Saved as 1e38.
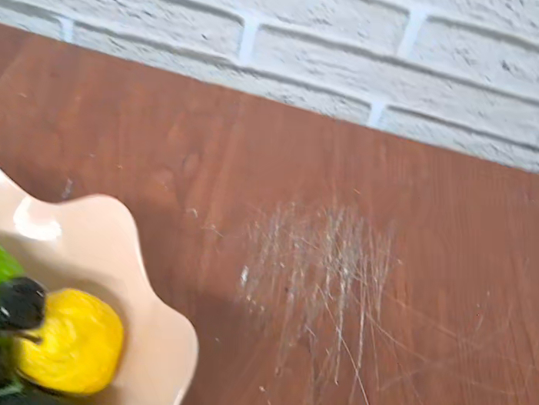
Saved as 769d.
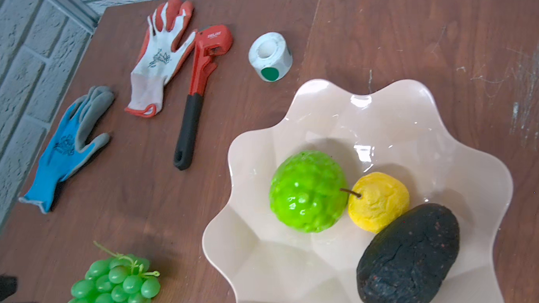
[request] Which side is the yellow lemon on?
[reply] Right.
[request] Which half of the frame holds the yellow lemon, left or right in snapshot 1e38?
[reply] Left.
